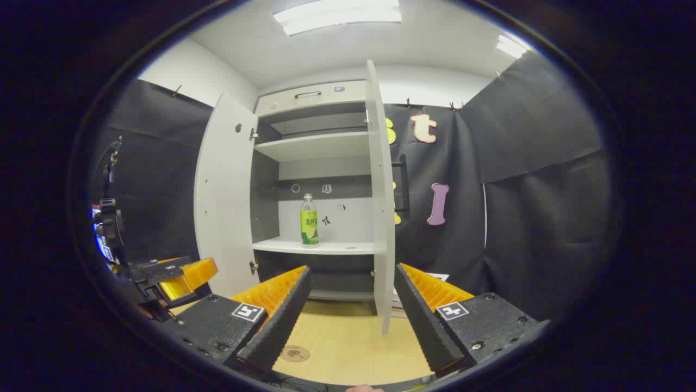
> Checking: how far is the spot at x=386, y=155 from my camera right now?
29 cm or so.
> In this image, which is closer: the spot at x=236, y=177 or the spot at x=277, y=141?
The spot at x=236, y=177.
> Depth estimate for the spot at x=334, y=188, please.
I'd say 83 cm.
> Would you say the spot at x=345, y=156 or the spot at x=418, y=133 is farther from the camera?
Farther: the spot at x=418, y=133
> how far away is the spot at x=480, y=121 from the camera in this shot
81 cm or so.
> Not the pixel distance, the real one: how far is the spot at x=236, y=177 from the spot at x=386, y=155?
It comes to 50 cm.
